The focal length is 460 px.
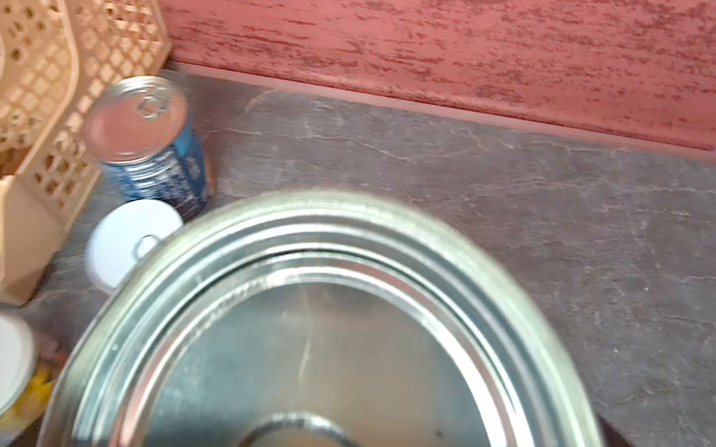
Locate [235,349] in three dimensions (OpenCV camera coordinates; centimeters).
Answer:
(-2.1, 1.9, 8.0)

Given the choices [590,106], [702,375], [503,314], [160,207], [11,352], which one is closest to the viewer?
[503,314]

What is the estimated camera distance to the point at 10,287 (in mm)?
362

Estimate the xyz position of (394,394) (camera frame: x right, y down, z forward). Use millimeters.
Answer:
(5, 25, 80)

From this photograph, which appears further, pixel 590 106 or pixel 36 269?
pixel 590 106

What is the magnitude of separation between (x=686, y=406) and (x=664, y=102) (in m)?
0.262

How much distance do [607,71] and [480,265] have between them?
18.45 inches

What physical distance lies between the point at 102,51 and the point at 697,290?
1.879 feet

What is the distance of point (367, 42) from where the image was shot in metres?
0.480

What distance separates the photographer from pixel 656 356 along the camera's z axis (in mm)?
405

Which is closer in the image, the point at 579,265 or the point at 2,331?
the point at 2,331

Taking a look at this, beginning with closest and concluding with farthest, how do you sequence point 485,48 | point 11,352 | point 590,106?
point 11,352, point 485,48, point 590,106

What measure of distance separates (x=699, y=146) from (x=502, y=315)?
57.2 cm

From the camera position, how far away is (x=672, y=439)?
1.250 feet

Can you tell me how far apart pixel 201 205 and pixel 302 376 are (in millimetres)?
371

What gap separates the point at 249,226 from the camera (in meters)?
0.077

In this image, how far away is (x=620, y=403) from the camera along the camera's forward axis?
1.275 ft

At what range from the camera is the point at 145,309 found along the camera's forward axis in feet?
0.247

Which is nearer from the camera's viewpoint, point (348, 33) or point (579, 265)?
point (579, 265)

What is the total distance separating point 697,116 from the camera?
49.2 cm

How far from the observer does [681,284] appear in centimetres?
43.3

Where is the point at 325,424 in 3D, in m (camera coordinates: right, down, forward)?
(-0.006, 0.030, 0.081)

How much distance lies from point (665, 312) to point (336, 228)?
43.0 centimetres
